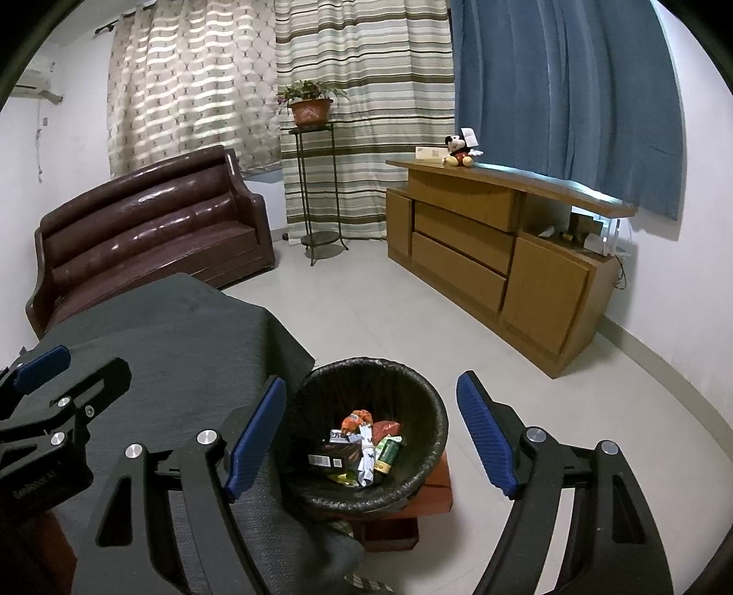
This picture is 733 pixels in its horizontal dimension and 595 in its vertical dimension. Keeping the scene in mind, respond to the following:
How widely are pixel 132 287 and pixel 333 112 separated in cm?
181.6

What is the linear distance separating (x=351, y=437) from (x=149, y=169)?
2305mm

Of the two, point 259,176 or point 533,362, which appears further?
point 259,176

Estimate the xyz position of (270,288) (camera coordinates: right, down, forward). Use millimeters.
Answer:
(-616, -128, 1664)

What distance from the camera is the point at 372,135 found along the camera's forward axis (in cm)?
175.0

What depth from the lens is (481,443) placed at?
0.085 m

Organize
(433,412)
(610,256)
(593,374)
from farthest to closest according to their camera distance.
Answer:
(593,374)
(610,256)
(433,412)

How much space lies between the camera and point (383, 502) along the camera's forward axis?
0.796 ft

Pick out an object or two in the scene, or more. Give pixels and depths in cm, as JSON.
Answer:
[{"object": "black bin", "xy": [427, 415], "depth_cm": 34.9}, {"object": "low red-brown stool", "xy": [430, 501], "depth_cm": 41.0}]

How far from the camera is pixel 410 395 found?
1.301 feet

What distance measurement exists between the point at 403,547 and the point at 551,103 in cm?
178.5

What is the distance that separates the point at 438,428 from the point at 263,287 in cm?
158.0

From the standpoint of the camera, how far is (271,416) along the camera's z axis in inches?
3.67

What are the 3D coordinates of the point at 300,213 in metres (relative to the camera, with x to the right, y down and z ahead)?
(-0.572, -0.778, 2.149)

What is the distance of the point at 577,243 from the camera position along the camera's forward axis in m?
0.805

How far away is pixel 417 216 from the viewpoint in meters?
1.448

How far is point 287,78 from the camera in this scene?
1.606 metres

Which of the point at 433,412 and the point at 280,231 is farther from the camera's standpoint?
the point at 280,231
